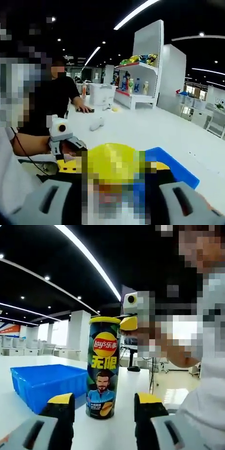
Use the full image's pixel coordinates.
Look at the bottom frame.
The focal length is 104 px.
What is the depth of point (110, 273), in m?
2.212
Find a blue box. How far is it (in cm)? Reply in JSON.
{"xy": [48, 383], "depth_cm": 17.7}
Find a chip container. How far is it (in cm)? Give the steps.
Position in the image: (102, 367)
Edges: (87, 367), (118, 368)
Size in pixels = √((118 − 87)² + (368 − 367)²) = 31 px
Physical size ≈ 5.8 cm
Distance = focal length × physical size / size in pixels = 104 × 5.8 / 31 = 19.5 cm
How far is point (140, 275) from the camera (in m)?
2.114
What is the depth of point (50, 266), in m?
1.806
